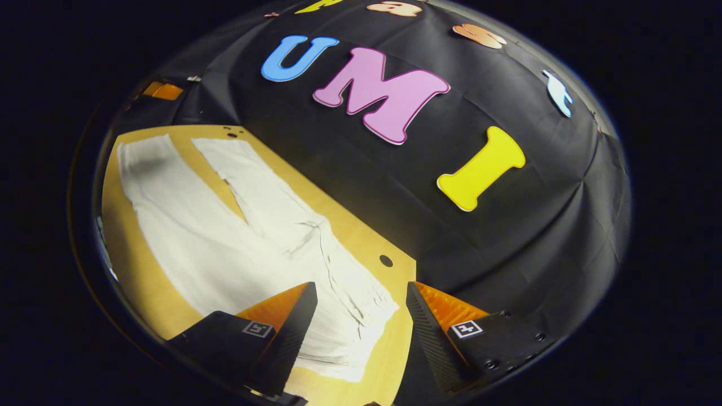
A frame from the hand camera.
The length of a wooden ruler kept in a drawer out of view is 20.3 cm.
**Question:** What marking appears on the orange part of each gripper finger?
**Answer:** A small square black-and-white marker

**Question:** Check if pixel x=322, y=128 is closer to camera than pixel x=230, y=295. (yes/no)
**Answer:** No.

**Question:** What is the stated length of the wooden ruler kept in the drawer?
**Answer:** The stated length of the wooden ruler is 20.3 cm.

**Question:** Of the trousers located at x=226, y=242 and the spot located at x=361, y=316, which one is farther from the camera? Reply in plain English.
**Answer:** The spot located at x=361, y=316 is deeper.

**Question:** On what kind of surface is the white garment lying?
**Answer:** A flat, yellowish-tan surface

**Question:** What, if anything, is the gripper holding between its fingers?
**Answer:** Nothing visible is held between them

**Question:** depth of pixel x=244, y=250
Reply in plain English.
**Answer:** That's 0.28 metres.

